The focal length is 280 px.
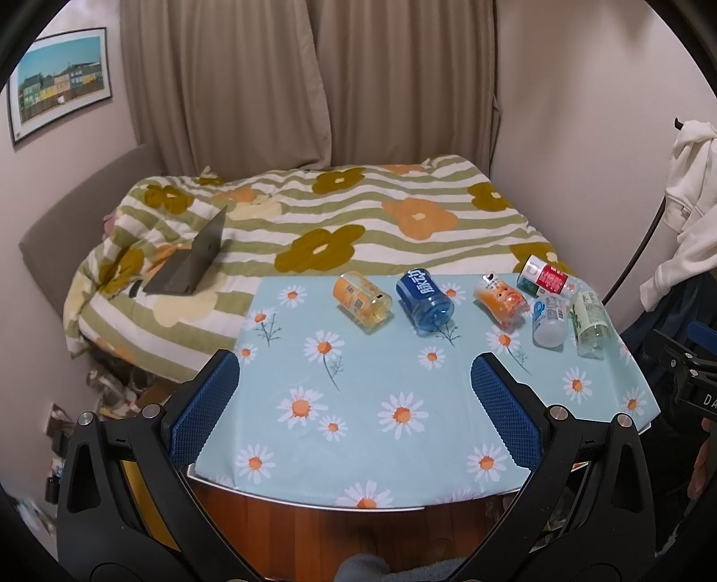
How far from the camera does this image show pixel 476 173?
1244 millimetres

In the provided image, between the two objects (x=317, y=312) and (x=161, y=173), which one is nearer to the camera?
(x=317, y=312)

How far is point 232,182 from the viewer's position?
1.457 meters

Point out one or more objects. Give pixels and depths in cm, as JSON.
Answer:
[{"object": "blue cup", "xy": [425, 301], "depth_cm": 39.1}]

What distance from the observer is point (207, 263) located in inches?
33.96

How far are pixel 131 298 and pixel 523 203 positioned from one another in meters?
1.760

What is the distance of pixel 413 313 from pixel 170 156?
1769 millimetres

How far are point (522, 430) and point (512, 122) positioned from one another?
154.7 centimetres

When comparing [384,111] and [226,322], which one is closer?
[226,322]

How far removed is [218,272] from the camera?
858 millimetres

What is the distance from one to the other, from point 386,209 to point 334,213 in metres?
0.203

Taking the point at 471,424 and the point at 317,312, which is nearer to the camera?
the point at 471,424

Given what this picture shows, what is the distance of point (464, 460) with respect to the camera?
26.1cm

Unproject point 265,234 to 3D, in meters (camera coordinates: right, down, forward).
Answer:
(-0.344, -0.150, 0.997)

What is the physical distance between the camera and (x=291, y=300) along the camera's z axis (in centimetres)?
48.2

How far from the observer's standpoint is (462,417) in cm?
30.6

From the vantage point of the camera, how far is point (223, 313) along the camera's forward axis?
28.22 inches

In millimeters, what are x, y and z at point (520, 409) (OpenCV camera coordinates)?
(52, 43, 69)
